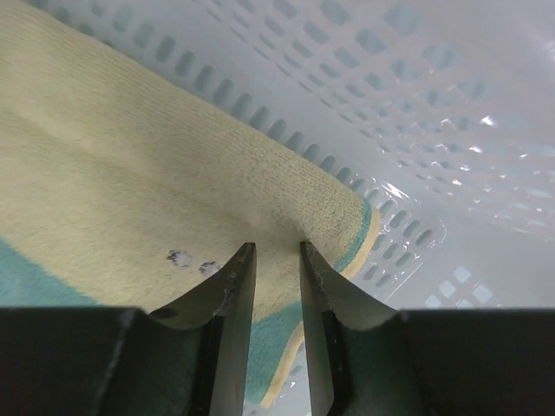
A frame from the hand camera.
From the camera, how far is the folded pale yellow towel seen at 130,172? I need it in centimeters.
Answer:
14.2 cm
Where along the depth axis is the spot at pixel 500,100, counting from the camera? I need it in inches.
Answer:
5.5 in
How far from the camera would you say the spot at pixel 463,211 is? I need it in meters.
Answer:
0.167 m
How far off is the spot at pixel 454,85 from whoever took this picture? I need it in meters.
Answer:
0.138 m
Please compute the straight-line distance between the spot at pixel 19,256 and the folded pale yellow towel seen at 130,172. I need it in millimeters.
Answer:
60 mm
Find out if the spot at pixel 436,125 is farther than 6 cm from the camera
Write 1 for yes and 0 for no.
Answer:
1
